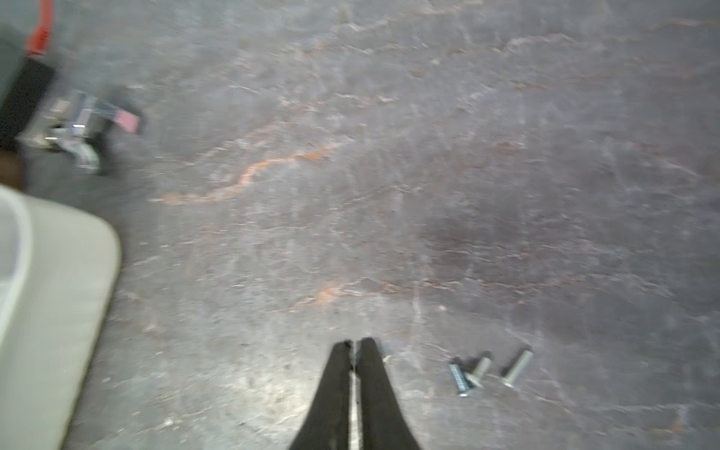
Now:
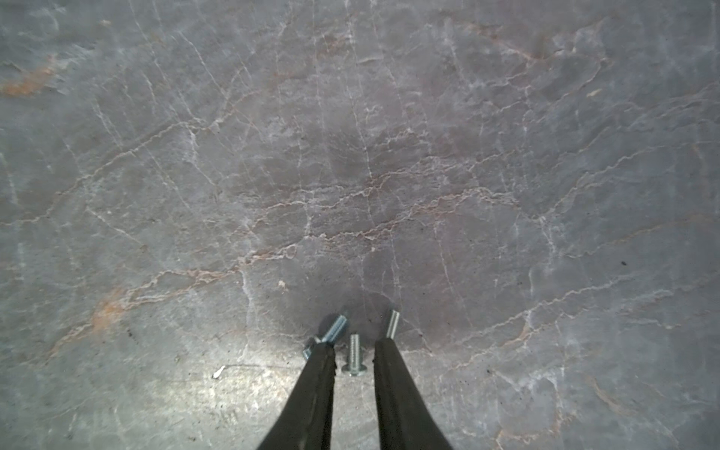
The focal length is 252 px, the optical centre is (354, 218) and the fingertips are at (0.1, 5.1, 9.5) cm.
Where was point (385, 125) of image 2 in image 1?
[543, 209]
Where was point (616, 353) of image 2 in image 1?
out of view
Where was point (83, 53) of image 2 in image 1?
[348, 140]
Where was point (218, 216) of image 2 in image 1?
[406, 249]
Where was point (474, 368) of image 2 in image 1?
[612, 441]
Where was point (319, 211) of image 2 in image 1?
[479, 262]
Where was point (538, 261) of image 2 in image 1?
[697, 358]
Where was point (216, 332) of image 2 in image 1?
[389, 329]
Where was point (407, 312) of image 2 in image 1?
[547, 363]
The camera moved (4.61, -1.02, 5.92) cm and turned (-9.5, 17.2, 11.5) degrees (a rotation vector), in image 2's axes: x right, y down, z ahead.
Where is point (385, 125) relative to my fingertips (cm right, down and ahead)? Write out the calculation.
Same point in image 1: (543, 209)
Lens distortion: small
Corrected for the turn = (543, 209) rotated by (9.5, -17.2, -11.5) degrees = (439, 145)
Parallax in x = 439 - 385 = 54 px
Pixels from centre = 439 - 354 = 85 px
Depth = (focal length * move right - pixels from centre * move ahead) / parallax = (252 * 4.61 - 85 * 5.92) / 54 = (1161.72 - 503.2) / 54 = 658.52 / 54 = 12.2 cm
Right of the camera: about 1.5 cm
Down from the camera: about -4.2 cm
From the fingertips = (right, down, depth) - fingertips = (1.5, -4.2, 12.2) - (0.1, 5.1, 9.5) = (1.4, -9.3, 2.7) cm
Would the fingertips close on that exact spot? no
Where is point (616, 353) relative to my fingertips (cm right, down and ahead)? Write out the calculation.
Same point in image 1: out of view, so can't triangulate
Depth by eye: about 12.8 cm
Right of the camera: about 13.4 cm
Down from the camera: about 6.4 cm
From the fingertips = (right, down, depth) - fingertips = (13.4, 6.4, 12.8) - (0.1, 5.1, 9.5) = (13.3, 1.3, 3.3) cm
Would the fingertips close on that exact spot? no
